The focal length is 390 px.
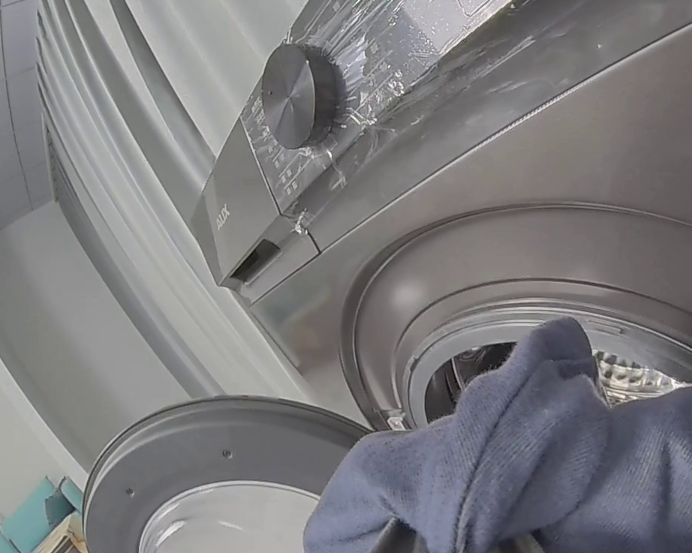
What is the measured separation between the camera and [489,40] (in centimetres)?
13.4

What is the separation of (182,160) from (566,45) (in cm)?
142.1

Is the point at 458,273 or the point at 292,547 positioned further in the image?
the point at 292,547

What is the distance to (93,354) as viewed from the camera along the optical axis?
10.209ft

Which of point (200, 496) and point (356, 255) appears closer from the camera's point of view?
point (356, 255)

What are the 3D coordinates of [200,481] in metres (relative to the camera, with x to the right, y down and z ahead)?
(-0.161, 0.210, 0.382)

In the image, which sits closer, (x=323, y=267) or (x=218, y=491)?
(x=323, y=267)

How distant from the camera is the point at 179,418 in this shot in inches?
15.19

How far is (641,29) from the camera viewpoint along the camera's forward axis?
97 mm

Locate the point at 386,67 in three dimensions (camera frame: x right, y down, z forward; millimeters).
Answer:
(15, -99, 173)

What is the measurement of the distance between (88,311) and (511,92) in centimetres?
377.2

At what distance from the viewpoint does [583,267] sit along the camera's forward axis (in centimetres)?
17.0

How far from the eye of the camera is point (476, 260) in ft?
0.713

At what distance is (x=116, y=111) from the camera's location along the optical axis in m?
1.366

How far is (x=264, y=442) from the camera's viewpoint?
1.248ft

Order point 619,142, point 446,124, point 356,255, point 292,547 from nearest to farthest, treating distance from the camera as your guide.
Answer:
point 619,142 → point 446,124 → point 356,255 → point 292,547

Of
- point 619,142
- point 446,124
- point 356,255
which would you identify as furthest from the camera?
point 356,255

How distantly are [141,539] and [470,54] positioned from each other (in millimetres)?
544

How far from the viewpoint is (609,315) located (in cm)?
17.2

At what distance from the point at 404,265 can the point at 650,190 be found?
0.162m

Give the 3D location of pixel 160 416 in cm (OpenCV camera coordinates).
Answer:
(-20.0, 14.2, 39.2)

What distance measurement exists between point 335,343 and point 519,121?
27.3 centimetres

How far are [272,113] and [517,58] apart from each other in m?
0.152
